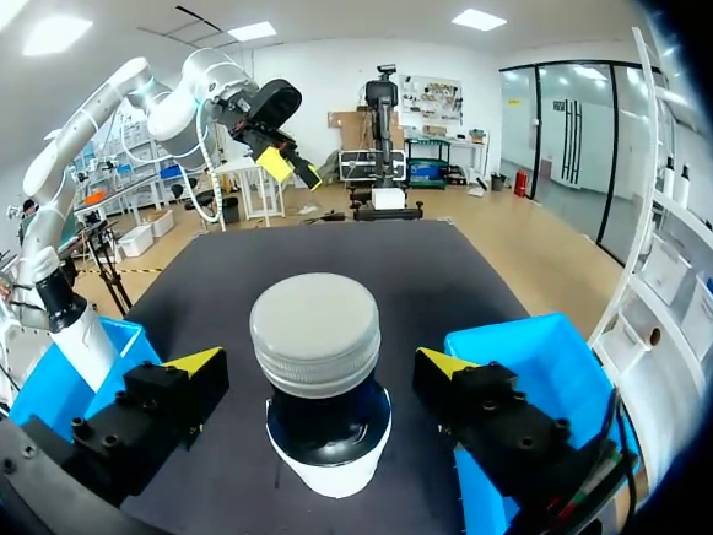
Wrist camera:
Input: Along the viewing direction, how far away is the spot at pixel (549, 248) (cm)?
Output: 215.6 cm
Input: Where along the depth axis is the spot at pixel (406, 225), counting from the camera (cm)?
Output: 62.6 cm
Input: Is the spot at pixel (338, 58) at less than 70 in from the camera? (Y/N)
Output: N
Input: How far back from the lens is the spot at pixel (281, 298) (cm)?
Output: 8.7 cm
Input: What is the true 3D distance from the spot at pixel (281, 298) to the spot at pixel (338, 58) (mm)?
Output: 4563 mm
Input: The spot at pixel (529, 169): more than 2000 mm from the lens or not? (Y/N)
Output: Y
